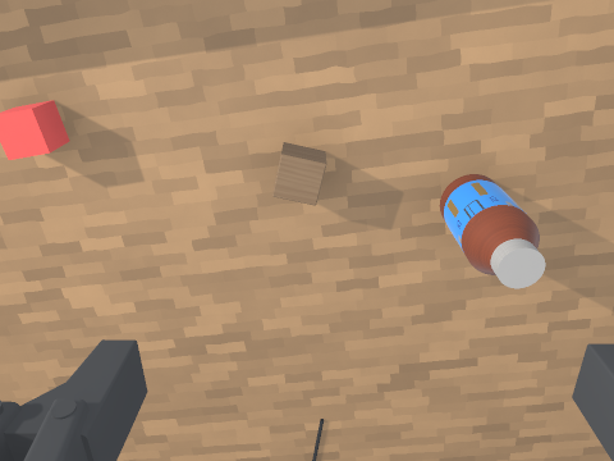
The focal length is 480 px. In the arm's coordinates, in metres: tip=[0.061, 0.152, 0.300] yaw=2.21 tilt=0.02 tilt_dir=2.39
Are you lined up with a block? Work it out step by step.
Block: at (299, 173)
Spot straight below the gripper: (325, 114)
Offset right in the image: about -0.020 m
Offset up in the image: about -0.036 m
Image right, in the arm's axes = (cos(yaw), sin(yaw)) = (cos(2.21), sin(2.21)) = (-0.597, 0.803)
Image up, in the arm's axes = (-sin(yaw), cos(yaw)) = (-0.803, -0.597)
Move = offset right * image right + offset up * image up = -0.020 * (-0.597, 0.803) + (-0.036) * (-0.803, -0.597) = (0.041, 0.005) m
Goal = tip + move = (0.061, 0.152) + (0.041, 0.005) = (0.102, 0.157) m
Length of the move = sqrt(0.041^2 + 0.005^2) = 0.041 m
Lined up (within 0.02 m)? 0.041 >= 0.02, so no
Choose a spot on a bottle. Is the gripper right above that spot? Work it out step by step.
Bottle: at (493, 231)
Spot straight below the gripper: (325, 114)
Offset right in the image: about 0.110 m
Offset up in the image: about -0.061 m
Image right, in the arm's axes = (cos(yaw), sin(yaw)) = (cos(2.21), sin(2.21)) = (-0.597, 0.803)
Image up, in the arm's axes = (-sin(yaw), cos(yaw)) = (-0.803, -0.597)
Move = offset right * image right + offset up * image up = 0.110 * (-0.597, 0.803) + (-0.061) * (-0.803, -0.597) = (-0.017, 0.125) m
Goal = tip + move = (0.061, 0.152) + (-0.017, 0.125) = (0.044, 0.277) m
Length of the move = sqrt((-0.017)^2 + 0.125^2) = 0.126 m
Lined up (within 0.02 m)? 0.126 >= 0.02, so no
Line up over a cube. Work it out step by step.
Cube: at (30, 129)
Spot straight below the gripper: (325, 114)
Offset right in the image: about -0.219 m
Offset up in the image: about 0.000 m
Image right, in the arm's axes = (cos(yaw), sin(yaw)) = (cos(2.21), sin(2.21)) = (-0.597, 0.803)
Image up, in the arm's axes = (-sin(yaw), cos(yaw)) = (-0.803, -0.597)
Move = offset right * image right + offset up * image up = -0.219 * (-0.597, 0.803) + 0.000 * (-0.803, -0.597) = (0.131, -0.176) m
Goal = tip + move = (0.061, 0.152) + (0.131, -0.176) = (0.192, -0.024) m
Length of the move = sqrt(0.131^2 + (-0.176)^2) = 0.219 m
Lined up before moving (within 0.02 m)? 0.219 >= 0.02, so no
